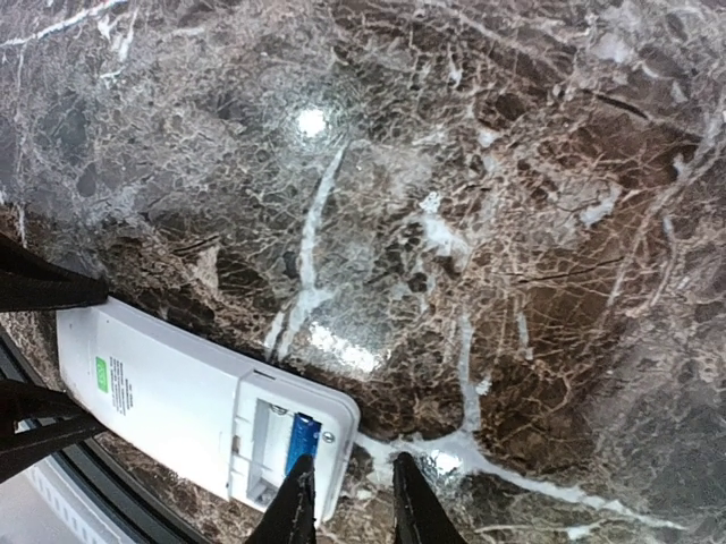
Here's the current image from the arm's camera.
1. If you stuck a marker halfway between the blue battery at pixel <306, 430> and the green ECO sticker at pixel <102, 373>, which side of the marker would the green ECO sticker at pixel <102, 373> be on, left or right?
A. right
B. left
B
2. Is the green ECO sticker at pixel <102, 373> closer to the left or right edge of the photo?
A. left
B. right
A
